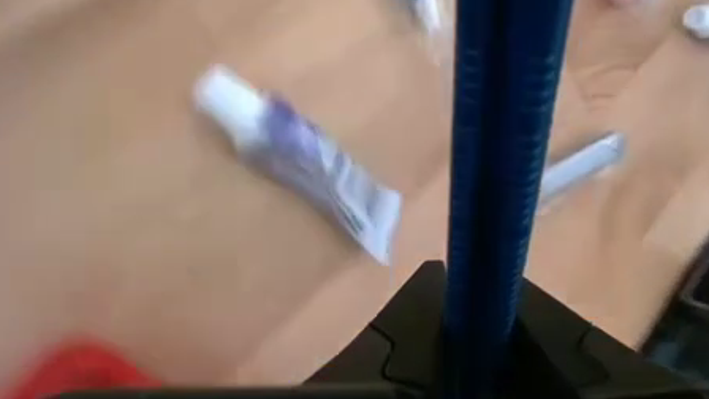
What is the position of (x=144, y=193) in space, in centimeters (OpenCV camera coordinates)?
(-7.5, -0.2, 19.7)

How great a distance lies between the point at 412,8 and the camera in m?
0.239

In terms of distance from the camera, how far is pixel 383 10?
0.233 meters

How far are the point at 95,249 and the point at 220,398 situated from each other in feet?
0.570

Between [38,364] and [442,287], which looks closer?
[442,287]

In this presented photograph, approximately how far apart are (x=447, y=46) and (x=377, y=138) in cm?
6.0

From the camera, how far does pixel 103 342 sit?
0.636 feet

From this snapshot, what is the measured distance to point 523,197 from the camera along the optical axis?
60mm

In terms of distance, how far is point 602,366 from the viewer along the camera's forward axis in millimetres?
59

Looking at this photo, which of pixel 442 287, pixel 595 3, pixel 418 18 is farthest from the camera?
pixel 595 3

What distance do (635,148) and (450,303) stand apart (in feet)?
0.991

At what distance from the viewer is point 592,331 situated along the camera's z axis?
69 mm

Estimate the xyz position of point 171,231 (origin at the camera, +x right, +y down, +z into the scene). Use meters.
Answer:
(-0.067, 0.012, 0.201)

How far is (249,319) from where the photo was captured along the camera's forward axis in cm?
21.5

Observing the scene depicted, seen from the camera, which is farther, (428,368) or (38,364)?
(38,364)

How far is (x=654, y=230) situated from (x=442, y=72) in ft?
0.659

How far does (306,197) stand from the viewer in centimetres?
22.1
